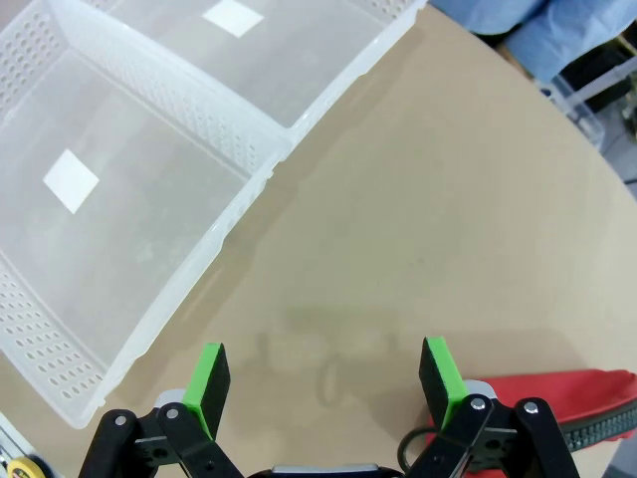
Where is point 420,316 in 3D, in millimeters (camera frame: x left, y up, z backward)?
(-80, -54, -273)

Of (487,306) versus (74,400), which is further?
(487,306)

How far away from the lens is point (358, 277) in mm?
271

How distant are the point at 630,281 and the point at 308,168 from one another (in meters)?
0.398

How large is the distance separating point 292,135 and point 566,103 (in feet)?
5.744

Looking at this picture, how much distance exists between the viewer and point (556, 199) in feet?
1.020

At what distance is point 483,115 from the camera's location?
311 mm

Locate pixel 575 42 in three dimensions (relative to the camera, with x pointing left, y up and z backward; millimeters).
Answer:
(-344, 274, -339)

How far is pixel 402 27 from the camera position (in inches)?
9.11

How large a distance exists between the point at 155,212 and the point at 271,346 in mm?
132

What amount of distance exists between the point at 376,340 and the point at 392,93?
8.32 inches

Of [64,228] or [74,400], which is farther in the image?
[64,228]

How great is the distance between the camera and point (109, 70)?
0.850ft

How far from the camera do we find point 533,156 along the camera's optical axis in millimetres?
314

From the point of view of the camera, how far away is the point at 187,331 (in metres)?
0.248

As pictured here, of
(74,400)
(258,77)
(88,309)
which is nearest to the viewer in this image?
(74,400)

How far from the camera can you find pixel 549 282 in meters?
0.296

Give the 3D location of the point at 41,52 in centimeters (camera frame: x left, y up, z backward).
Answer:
(26.8, 18.8, -23.6)

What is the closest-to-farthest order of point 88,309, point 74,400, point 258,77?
point 74,400 < point 88,309 < point 258,77

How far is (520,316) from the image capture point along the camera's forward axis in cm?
28.6

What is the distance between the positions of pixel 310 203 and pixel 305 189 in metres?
0.012

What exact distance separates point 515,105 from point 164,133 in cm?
33.9

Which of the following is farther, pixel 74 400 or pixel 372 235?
pixel 372 235
